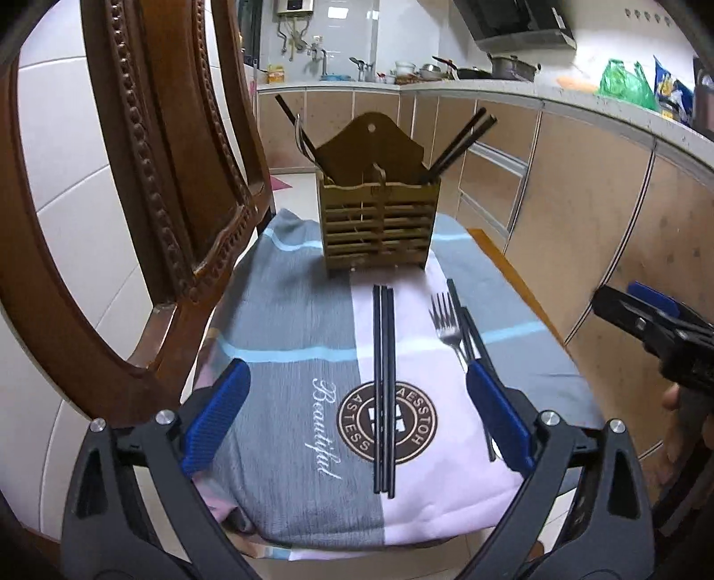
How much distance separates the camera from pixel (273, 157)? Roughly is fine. about 207 centimetres
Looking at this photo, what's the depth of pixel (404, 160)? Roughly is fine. about 33 centimetres
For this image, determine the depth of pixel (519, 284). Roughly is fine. about 36 centimetres
